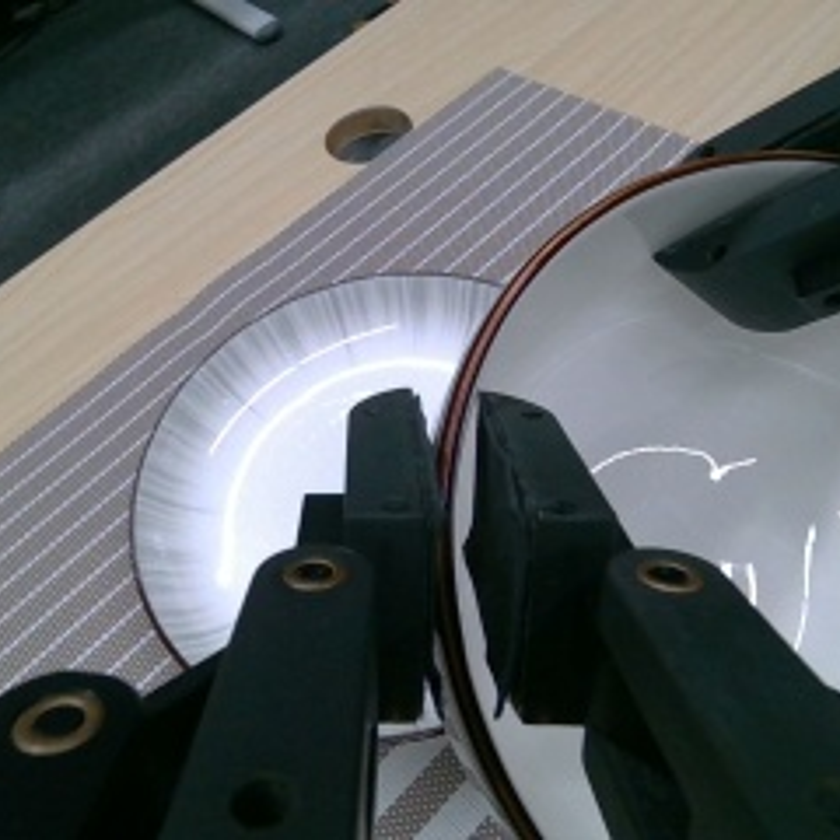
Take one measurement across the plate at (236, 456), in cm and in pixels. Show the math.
Real size ≈ 16.1 cm
Opposite edges: (140, 578), (432, 277)
Size in pixels = √((432 − 140)² + (578 − 277)²) = 419 px
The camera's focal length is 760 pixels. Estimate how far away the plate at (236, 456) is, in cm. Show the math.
Depth = focal length × real size / size in pixels = 760 × 16.1 / 419 = 29.2 cm
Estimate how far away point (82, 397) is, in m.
0.35
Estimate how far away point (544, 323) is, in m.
0.11
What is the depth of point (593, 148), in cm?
38.1
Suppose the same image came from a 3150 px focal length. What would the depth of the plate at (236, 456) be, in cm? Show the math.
Depth = focal length × real size / size in pixels = 3150 × 16.1 / 419 = 121.0 cm
